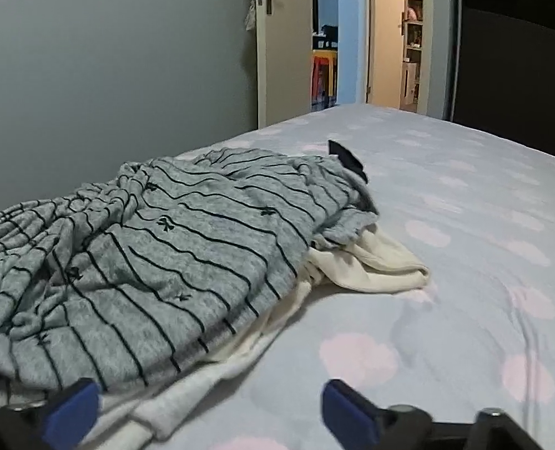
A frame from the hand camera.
**Question:** Any idea how far the cream-white garment seen at (375, 268) is from the spot at (3, 385)? Answer in a sentence.
**Answer:** Going straight from the cream-white garment seen at (375, 268) to the spot at (3, 385) covers 16.0 inches.

**Question:** the depth at the spot at (56, 133)? Answer in a sentence.
**Answer:** Measured from the camera, the spot at (56, 133) is 56.2 inches away.

**Question:** At which pixel can you see an open door, and how far away, in inches?
**Answer:** (286, 32), 83.9 inches

**Question:** Q: distance between the spot at (91, 332) and the spot at (177, 101)? Answer in a sentence.
**Answer:** The Euclidean distance from the spot at (91, 332) to the spot at (177, 101) measures 70.3 inches.

**Question:** Find the depth of the bed seen at (496, 255). Answer in a sentence.
**Answer:** The bed seen at (496, 255) is at a depth of 22.2 inches.

